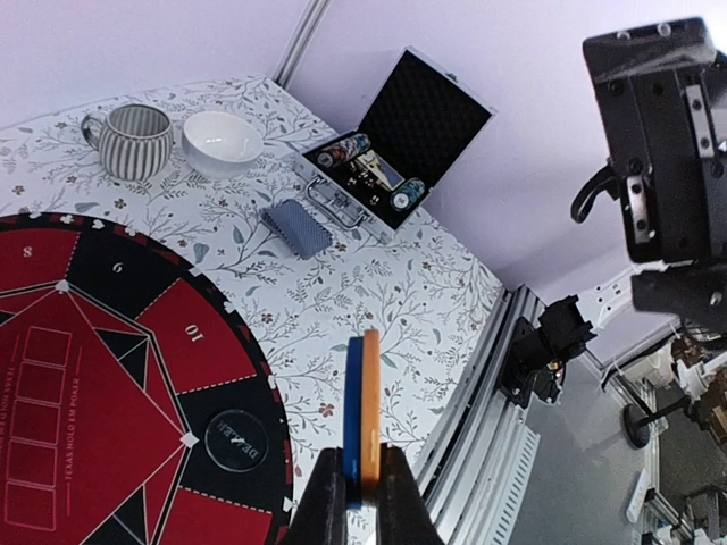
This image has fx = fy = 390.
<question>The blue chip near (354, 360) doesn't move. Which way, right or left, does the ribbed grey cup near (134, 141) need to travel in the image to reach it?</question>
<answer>right</answer>
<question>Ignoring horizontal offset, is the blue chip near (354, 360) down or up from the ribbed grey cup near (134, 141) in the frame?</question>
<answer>down</answer>
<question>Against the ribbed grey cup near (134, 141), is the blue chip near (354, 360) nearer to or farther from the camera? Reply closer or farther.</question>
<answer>closer</answer>
